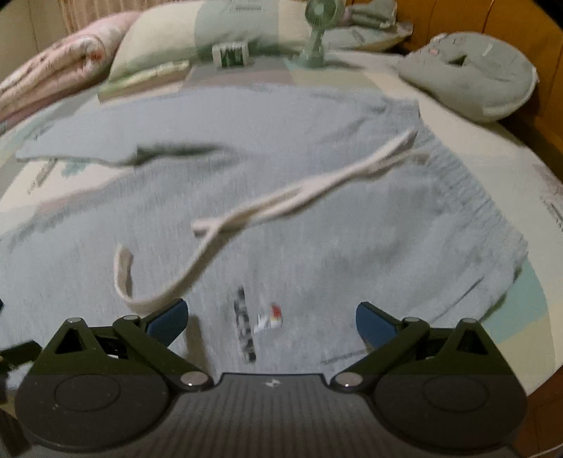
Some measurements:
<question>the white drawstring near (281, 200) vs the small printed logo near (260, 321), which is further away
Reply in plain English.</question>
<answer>Between the white drawstring near (281, 200) and the small printed logo near (260, 321), the object deeper in the scene is the white drawstring.</answer>
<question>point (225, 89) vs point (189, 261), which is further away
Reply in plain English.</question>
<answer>Between point (225, 89) and point (189, 261), the object deeper in the scene is point (225, 89).</answer>
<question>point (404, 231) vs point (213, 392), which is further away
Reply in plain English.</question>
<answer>Between point (404, 231) and point (213, 392), the object deeper in the scene is point (404, 231).</answer>
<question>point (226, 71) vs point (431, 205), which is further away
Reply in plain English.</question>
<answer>Between point (226, 71) and point (431, 205), the object deeper in the scene is point (226, 71).</answer>
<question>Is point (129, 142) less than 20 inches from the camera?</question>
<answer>Yes</answer>
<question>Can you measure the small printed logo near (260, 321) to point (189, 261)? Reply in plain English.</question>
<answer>Between the small printed logo near (260, 321) and point (189, 261), the distance is 2.6 inches.</answer>
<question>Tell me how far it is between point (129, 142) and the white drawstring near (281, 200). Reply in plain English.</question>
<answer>The 3D distance between point (129, 142) and the white drawstring near (281, 200) comes to 11.1 inches.</answer>
